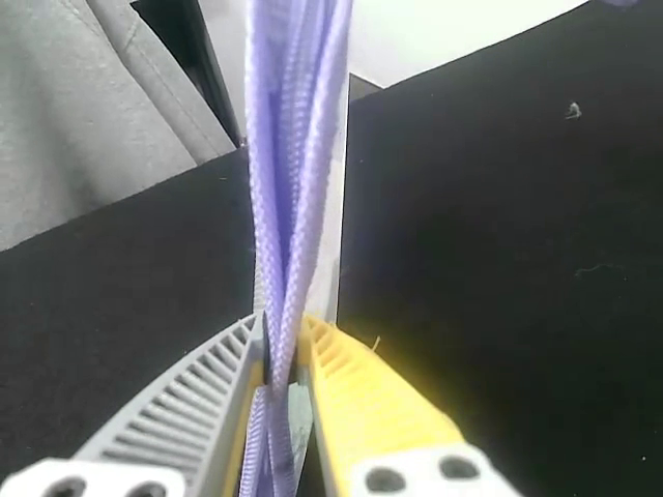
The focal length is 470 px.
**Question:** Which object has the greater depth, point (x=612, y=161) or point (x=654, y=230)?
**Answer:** Point (x=612, y=161)

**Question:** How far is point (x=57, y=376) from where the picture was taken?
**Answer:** 312 millimetres

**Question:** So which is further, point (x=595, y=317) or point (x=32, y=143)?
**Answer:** Point (x=32, y=143)

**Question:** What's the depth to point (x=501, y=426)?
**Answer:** 235 millimetres

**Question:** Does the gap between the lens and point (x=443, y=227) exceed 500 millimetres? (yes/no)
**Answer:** No

